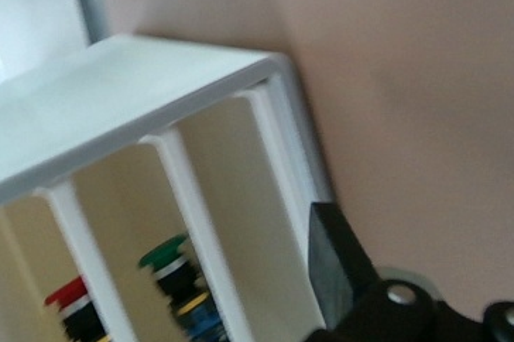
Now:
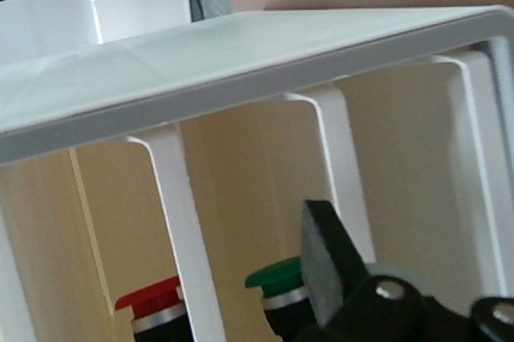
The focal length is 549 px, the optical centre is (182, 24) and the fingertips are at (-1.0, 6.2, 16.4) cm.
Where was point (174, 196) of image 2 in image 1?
[74, 222]
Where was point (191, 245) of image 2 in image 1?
[90, 252]
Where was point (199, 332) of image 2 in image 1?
[104, 309]
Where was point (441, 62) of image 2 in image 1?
[241, 96]
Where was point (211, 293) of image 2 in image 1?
[108, 281]
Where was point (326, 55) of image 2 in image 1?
[161, 110]
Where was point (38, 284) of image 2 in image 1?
out of view
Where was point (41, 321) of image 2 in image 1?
out of view
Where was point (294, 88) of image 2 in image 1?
[144, 135]
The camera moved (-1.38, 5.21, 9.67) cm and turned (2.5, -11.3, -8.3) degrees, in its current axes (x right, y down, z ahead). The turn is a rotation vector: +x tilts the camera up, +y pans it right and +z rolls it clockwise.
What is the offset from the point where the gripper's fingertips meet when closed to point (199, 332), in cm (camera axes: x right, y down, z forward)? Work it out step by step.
In image 1: (104, 309)
Lens distortion: small, but there's too little parallax to triangulate reliably
Estimated depth ≈ 19.9 cm
Right of the camera = (x - centre x) · depth / focal length = (199 - 182) · 19.9 / 549 = 0.6 cm
Down from the camera = (y - centre y) · depth / focal length = (332 - 24) · 19.9 / 549 = 11.2 cm
From the fingertips = (right, down, depth) - fingertips = (0.6, 11.2, 19.9) - (-1.0, 6.2, 16.4) = (1.6, 5.0, 3.5) cm
Is that point where the fingertips would close? no
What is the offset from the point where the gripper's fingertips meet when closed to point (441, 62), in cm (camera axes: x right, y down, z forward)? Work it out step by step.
In image 1: (241, 96)
Lens distortion: small
Without the rotation = (241, 96) rotated by (-2.5, 11.3, 8.3) degrees = (341, 140)
Parallax in x = 341 - 441 = -100 px
Pixels from centre = 341 - 182 = 159 px
Depth = (focal length · move right - pixels from centre · move ahead) / parallax = (549 · (-1.38) - 159 · 9.67) / (-100) = (-757.62 - 1537.53) / (-100) = -2295.15 / (-100) = 23.0 cm
Right of the camera = (x - centre x) · depth / focal length = (441 - 182) · 23.0 / 549 = 10.9 cm
Down from the camera = (y - centre y) · depth / focal length = (62 - 24) · 23.0 / 549 = 1.6 cm
From the fingertips = (right, down, depth) - fingertips = (10.9, 1.6, 23.0) - (-1.0, 6.2, 16.4) = (11.9, -4.6, 6.6) cm
Is that point where the fingertips would close? no
